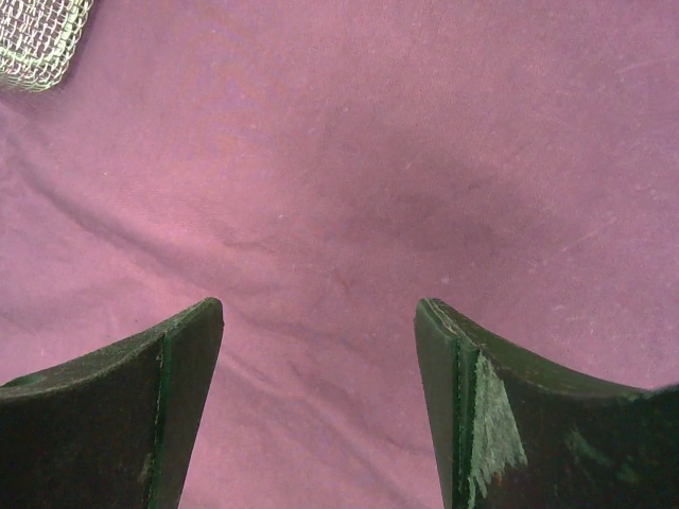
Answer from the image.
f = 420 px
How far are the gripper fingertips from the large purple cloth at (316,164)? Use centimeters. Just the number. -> 10.4
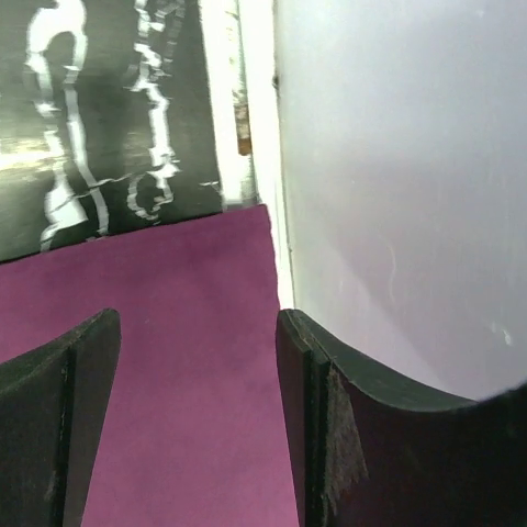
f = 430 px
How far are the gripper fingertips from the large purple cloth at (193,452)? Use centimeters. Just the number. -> 12.7
